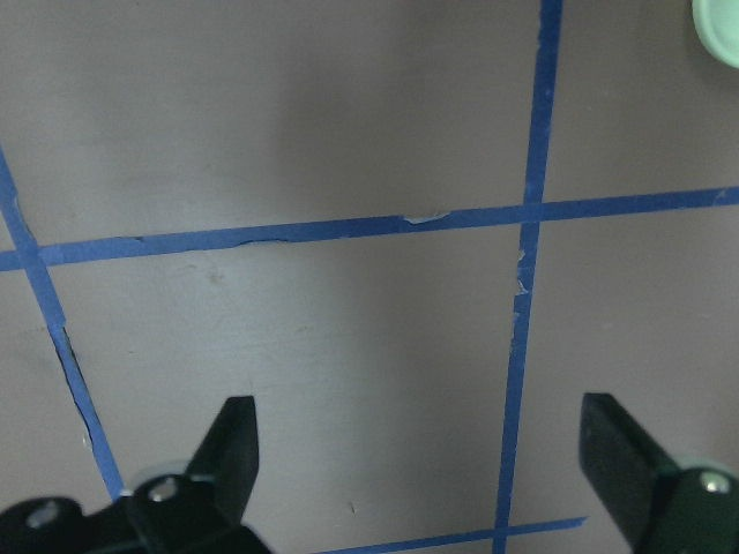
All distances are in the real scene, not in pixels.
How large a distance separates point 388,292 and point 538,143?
10.3 cm

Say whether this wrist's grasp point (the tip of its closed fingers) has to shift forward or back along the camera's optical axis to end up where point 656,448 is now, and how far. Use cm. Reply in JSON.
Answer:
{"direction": "back", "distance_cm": 4.7}

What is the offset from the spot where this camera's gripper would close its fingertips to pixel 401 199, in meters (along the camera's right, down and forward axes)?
(-0.001, -0.075, 0.098)

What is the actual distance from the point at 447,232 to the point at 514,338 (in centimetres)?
7.8

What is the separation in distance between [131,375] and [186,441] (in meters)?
0.052

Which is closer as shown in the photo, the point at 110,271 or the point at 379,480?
the point at 110,271

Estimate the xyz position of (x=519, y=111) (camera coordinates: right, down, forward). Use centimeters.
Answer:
(6.4, -7.4, 24.5)

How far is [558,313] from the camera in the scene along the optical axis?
298mm

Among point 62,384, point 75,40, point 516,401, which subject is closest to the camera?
point 75,40

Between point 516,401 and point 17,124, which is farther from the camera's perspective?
point 516,401

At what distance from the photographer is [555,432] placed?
0.339m

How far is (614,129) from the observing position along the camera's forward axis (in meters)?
0.254

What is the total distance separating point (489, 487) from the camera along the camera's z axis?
1.162 ft

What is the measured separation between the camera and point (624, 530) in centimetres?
11.7

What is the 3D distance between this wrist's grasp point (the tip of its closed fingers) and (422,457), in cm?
19.1

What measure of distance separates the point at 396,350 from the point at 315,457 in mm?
88

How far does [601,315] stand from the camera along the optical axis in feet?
0.991

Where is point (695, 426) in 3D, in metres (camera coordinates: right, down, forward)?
(0.207, 0.099, 0.351)

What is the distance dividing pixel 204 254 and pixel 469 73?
0.147m

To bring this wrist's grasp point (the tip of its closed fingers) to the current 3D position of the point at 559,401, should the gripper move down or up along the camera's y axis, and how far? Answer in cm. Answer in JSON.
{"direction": "down", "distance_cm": 3.8}

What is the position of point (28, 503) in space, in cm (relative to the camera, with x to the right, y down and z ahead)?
(-6.1, 4.0, 9.3)

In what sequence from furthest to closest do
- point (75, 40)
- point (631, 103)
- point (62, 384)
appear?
point (62, 384) → point (631, 103) → point (75, 40)

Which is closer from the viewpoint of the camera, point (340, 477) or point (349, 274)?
point (349, 274)

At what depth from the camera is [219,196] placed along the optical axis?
0.812 feet

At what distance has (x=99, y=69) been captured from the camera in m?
0.219

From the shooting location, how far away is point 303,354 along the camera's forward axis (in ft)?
0.954

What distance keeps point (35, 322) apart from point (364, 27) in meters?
0.210
